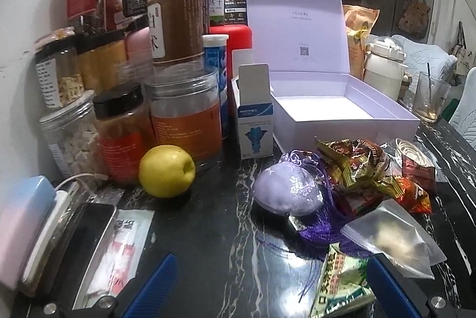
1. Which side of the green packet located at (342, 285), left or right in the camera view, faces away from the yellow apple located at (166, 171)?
Right.
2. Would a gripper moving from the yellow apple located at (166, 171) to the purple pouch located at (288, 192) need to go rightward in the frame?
Yes.
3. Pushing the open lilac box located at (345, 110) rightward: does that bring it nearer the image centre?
No.
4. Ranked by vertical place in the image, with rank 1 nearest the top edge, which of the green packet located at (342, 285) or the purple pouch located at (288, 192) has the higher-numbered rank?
The green packet.
